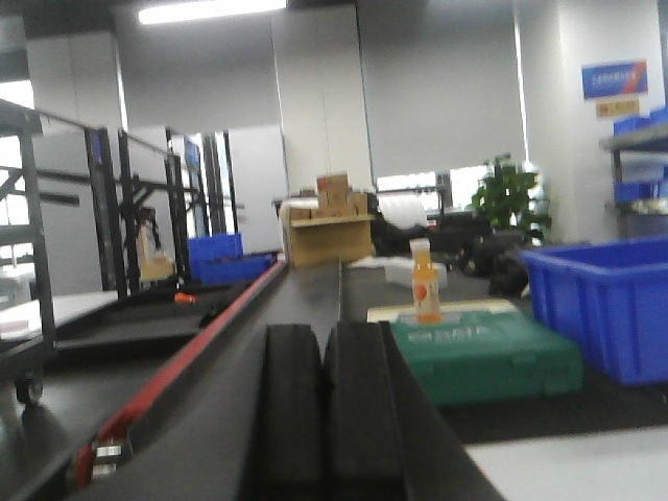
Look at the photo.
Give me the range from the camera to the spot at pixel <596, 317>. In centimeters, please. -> Around 83.2 cm.
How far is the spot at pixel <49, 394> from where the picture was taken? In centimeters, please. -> Looks like 142.0 cm.
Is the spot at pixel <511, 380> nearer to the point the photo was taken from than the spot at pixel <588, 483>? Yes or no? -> no
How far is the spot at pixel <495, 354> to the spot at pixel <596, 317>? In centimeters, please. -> 18.5 cm
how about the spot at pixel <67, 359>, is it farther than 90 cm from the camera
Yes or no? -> yes
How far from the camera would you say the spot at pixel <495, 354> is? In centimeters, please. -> About 79.2 cm from the camera.
